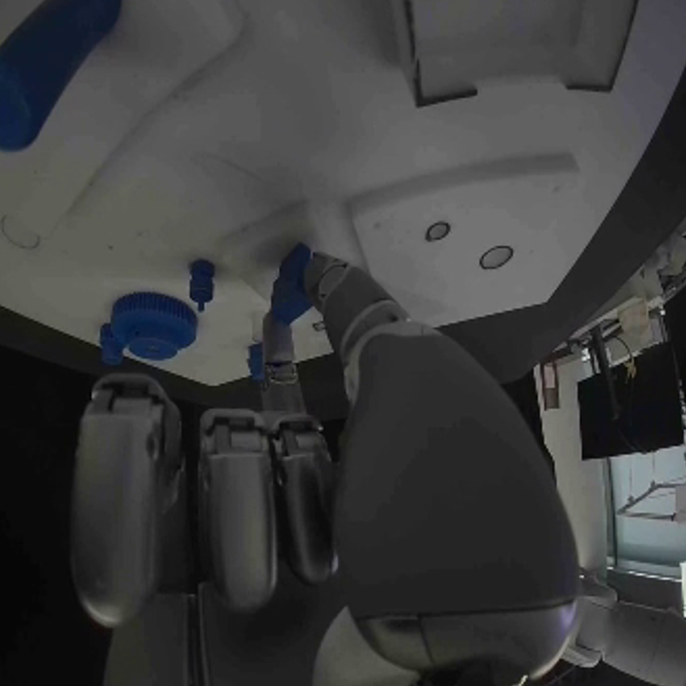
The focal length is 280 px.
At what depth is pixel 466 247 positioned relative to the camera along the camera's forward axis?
152 mm

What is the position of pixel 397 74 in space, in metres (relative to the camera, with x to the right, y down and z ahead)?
(0.018, -0.072, 0.078)

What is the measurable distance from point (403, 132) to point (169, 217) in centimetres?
10.4

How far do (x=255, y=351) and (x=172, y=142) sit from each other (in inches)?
6.79

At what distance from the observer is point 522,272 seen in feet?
0.598

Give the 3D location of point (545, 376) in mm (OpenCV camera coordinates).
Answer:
(2242, 237, 2635)

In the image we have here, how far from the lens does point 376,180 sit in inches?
4.58

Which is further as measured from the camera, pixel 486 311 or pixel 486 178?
pixel 486 311

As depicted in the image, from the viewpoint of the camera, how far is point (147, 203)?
0.100m

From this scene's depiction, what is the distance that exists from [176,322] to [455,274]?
186 mm

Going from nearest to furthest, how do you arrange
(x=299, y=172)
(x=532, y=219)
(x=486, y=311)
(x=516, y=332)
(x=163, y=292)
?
(x=299, y=172), (x=532, y=219), (x=163, y=292), (x=486, y=311), (x=516, y=332)

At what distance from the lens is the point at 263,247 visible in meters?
0.141

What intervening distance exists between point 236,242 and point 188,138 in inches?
2.16

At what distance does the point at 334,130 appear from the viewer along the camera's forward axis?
9.4 centimetres

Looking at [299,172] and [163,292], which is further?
[163,292]

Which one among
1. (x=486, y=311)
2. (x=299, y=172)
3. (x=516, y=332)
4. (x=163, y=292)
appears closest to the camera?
(x=299, y=172)

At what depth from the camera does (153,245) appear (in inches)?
4.76

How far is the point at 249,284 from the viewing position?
0.545 ft

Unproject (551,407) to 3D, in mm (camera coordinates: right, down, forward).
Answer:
(2330, 513, 2589)

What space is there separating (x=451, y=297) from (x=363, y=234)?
10.1 centimetres

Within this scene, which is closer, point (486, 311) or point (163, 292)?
point (163, 292)

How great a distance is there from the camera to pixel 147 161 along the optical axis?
0.277 ft

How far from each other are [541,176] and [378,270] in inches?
3.84
